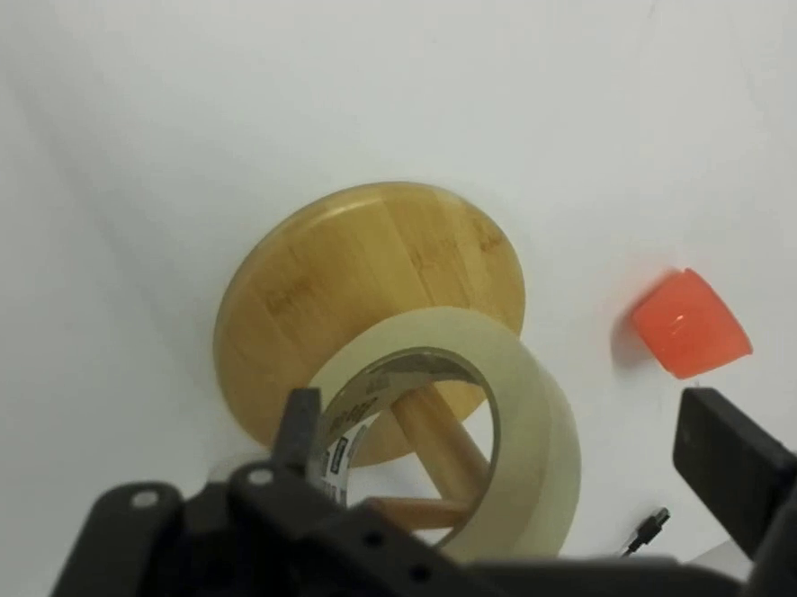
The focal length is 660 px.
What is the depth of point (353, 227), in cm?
29.1
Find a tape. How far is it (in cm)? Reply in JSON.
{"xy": [432, 344], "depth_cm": 23.3}
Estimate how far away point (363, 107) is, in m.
0.276
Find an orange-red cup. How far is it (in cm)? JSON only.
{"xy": [684, 322], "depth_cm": 36.1}
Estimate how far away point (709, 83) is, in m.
0.324
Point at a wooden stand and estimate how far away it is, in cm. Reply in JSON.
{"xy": [388, 250], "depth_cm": 30.3}
